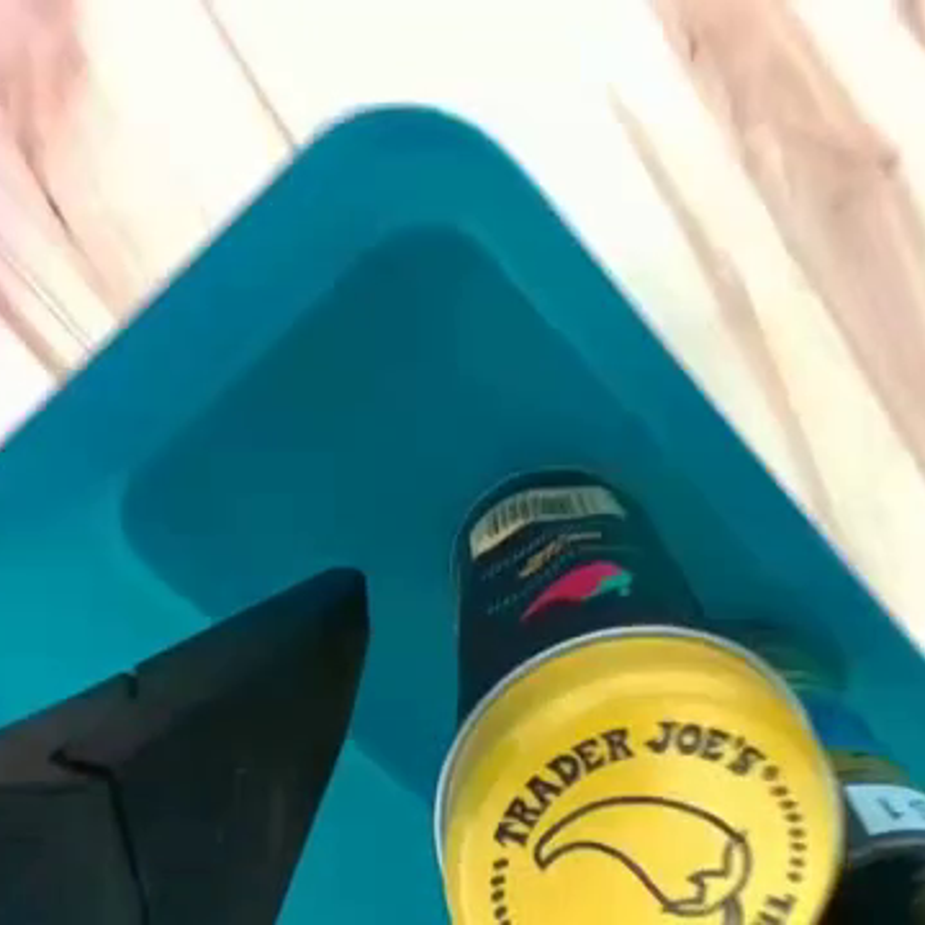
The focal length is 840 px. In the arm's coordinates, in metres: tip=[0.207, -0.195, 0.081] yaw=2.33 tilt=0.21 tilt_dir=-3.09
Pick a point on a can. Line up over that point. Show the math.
Can: pixel (633, 769)
Spot straight below the gripper: (663, 610)
Error right in the image ~ -0.007 m
Error up in the image ~ -0.011 m
Image right, in the arm's axes = (cos(yaw), sin(yaw)) = (cos(2.33), sin(2.33)) = (-0.688, 0.725)
Image up, in the arm's axes = (-sin(yaw), cos(yaw)) = (-0.725, -0.688)
Move = error right * image right + error up * image up = -0.007 * (-0.688, 0.725) + (-0.011) * (-0.725, -0.688) = (0.013, 0.002) m
Goal = tip + move = (0.207, -0.195) + (0.013, 0.002) = (0.220, -0.193) m
Length of the move = sqrt(0.013**2 + 0.002**2) = 0.013 m
Already lined up (within 0.02 m)? 0.013 < 0.02, so yes
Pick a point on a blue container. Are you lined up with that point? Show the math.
Blue container: pixel (247, 440)
Spot straight below the gripper: (663, 610)
Error right in the image ~ -0.074 m
Error up in the image ~ 0.008 m
Image right, in the arm's axes = (cos(yaw), sin(yaw)) = (cos(2.33), sin(2.33)) = (-0.688, 0.725)
Image up, in the arm's axes = (-sin(yaw), cos(yaw)) = (-0.725, -0.688)
Move = error right * image right + error up * image up = -0.074 * (-0.688, 0.725) + 0.008 * (-0.725, -0.688) = (0.045, -0.059) m
Goal = tip + move = (0.207, -0.195) + (0.045, -0.059) = (0.252, -0.254) m
Length of the move = sqrt(0.045**2 + (-0.059)**2) = 0.074 m
Lined up (within 0.02 m)? 0.074 >= 0.02, so no
